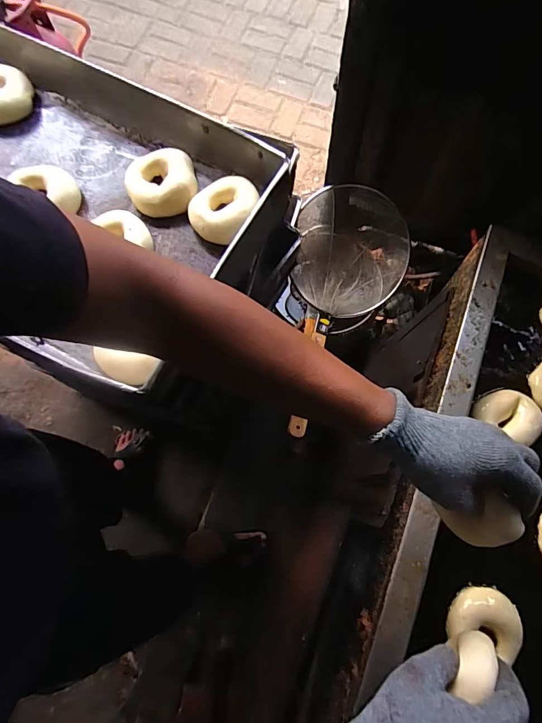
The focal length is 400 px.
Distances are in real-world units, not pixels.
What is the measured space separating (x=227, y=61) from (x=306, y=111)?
1.904ft

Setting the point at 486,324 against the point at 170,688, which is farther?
the point at 170,688

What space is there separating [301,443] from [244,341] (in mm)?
1007

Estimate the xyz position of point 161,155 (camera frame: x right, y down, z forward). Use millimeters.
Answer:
(-152, -288, 585)

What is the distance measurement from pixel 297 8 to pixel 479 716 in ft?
9.48

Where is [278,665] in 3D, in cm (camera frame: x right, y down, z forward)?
(1.9, 71.2, 89.1)

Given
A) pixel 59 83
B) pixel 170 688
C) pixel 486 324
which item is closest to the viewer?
pixel 486 324

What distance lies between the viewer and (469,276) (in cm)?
63.5

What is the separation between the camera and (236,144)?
0.55 metres

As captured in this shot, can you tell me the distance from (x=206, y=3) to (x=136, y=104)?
2.29 m

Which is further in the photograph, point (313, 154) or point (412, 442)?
point (313, 154)

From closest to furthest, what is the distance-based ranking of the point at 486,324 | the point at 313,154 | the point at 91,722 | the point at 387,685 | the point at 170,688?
the point at 387,685 → the point at 486,324 → the point at 170,688 → the point at 91,722 → the point at 313,154

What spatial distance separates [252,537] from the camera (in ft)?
3.79

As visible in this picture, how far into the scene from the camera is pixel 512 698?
28.8 cm

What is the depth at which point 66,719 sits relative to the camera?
1127 mm

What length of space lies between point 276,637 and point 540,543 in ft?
2.28

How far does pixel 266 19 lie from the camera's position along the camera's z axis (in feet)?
7.27

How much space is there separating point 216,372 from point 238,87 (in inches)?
82.94

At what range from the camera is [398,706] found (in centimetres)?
28.5

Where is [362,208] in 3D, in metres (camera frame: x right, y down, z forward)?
(0.267, -0.443, 1.171)

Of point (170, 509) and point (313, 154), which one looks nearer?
point (170, 509)

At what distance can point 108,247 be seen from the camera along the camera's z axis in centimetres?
26.9

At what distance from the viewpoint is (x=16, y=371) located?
151.2 cm
